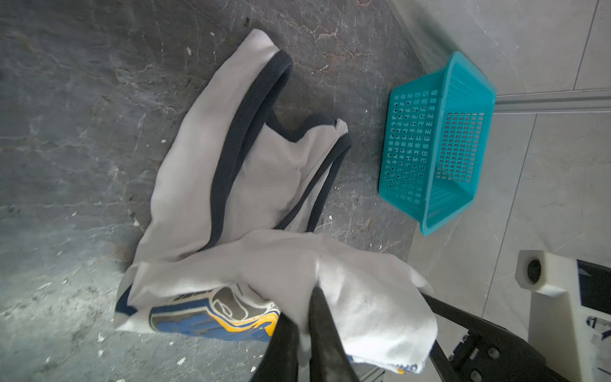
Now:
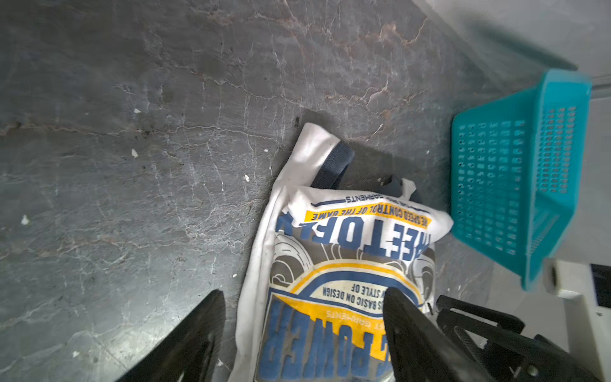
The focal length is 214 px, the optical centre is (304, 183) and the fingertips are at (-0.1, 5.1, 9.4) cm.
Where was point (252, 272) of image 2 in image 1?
[181, 141]
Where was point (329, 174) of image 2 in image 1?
[271, 73]
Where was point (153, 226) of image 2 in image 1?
[80, 51]
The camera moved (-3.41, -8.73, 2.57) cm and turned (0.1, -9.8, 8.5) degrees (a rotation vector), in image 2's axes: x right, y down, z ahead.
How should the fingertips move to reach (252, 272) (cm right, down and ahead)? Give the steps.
Match in image 1: (181, 141)
Lens distortion: small, but non-square pixels can throw off triangulation
Depth by eye ≈ 17.5 cm
Right of the camera ≈ -4.2 cm
Down from the camera ≈ 6.8 cm
Offset = (right, down, depth) - fingertips = (-4.2, 6.8, 17.5) - (-0.1, 5.1, 9.4) = (-4.1, 1.7, 8.1) cm
Between the fingers? no
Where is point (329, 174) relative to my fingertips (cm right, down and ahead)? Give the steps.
Match in image 1: (271, 73)
Lens distortion: small, but non-square pixels can throw off triangulation
Depth by eye ≈ 18.7 cm
Right of the camera = (x - centre x) × depth / focal length = (329 - 304) × 18.7 / 214 = 2.2 cm
Down from the camera = (y - centre y) × depth / focal length = (174 - 183) × 18.7 / 214 = -0.8 cm
Offset = (right, down, depth) - fingertips = (2.2, -0.8, 18.7) - (-0.1, 5.1, 9.4) = (2.3, -5.9, 9.3) cm
Between the fingers? no
